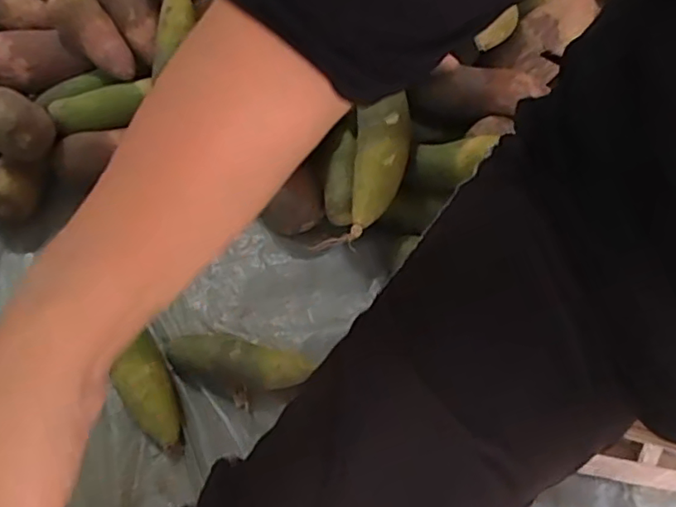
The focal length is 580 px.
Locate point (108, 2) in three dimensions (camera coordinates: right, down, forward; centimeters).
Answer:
(-31.3, -34.1, 80.6)

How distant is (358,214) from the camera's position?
26.05 inches

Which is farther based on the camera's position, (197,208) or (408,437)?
(408,437)

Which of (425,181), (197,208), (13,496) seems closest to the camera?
(13,496)

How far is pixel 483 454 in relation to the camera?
0.950ft

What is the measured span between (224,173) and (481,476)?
7.60 inches

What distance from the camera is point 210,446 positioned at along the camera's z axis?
63.4cm

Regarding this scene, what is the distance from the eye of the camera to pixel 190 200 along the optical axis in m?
0.248

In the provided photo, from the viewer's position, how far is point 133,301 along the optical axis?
0.784ft

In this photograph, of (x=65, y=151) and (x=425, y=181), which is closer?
(x=425, y=181)

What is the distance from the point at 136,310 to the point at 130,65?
0.667 m

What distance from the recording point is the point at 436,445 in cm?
28.3

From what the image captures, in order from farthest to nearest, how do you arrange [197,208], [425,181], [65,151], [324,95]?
1. [65,151]
2. [425,181]
3. [324,95]
4. [197,208]

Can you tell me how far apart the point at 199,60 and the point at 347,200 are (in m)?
0.431

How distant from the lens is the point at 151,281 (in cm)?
24.4

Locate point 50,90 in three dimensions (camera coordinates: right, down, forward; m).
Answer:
(-0.388, -0.219, 0.794)

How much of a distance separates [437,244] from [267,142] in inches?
6.63

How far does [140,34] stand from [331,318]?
0.473 m

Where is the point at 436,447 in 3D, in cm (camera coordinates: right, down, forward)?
(4.8, 9.5, 28.2)

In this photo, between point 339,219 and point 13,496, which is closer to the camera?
point 13,496

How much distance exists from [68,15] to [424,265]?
647 millimetres

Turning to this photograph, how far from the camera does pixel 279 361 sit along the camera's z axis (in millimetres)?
641

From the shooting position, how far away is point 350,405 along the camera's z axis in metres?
0.315
